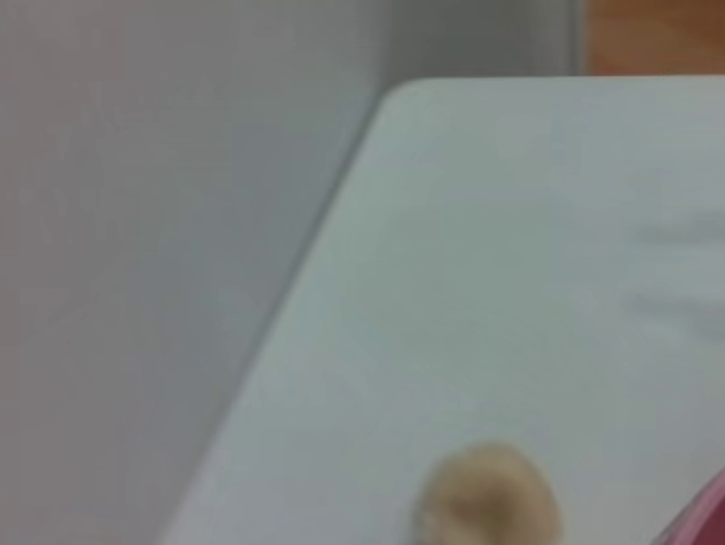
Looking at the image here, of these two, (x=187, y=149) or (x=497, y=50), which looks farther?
(x=497, y=50)

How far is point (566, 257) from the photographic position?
0.54 meters

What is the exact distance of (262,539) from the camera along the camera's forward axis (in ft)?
1.48

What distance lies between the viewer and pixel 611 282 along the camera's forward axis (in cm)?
51.8

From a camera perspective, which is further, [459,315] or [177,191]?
[459,315]

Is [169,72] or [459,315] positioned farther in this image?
[459,315]

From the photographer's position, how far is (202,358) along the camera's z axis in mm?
478

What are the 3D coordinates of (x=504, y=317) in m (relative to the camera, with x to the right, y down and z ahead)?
(0.072, 0.023, 0.516)

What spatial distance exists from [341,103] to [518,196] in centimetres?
12.3

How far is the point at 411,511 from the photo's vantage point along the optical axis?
17.56 inches

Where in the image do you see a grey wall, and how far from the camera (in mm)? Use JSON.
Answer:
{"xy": [58, 252], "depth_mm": 373}

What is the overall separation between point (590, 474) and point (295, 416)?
14.4 centimetres

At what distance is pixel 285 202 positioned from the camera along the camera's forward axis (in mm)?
549

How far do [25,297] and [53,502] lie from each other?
0.271 ft

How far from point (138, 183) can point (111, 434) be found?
4.12 inches

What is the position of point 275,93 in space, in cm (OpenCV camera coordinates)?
(-4.6, -9.4, 53.0)

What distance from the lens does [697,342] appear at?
1.575 ft

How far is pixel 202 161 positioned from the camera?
0.47 m
